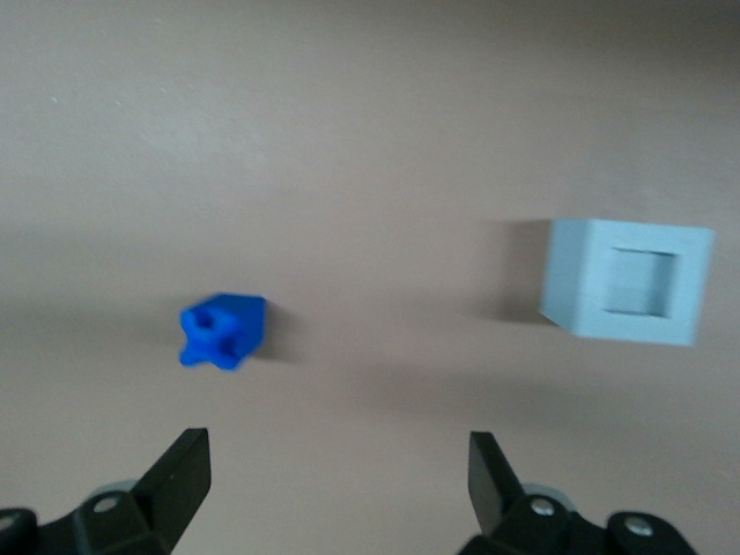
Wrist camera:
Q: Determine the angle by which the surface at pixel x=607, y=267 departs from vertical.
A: About 85 deg
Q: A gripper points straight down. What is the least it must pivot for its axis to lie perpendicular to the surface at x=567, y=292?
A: About 88 deg
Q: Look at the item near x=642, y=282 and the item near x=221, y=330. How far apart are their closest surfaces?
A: About 25.4 cm
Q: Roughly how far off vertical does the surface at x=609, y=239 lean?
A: About 72 deg
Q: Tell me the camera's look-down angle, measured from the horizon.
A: About 82 deg
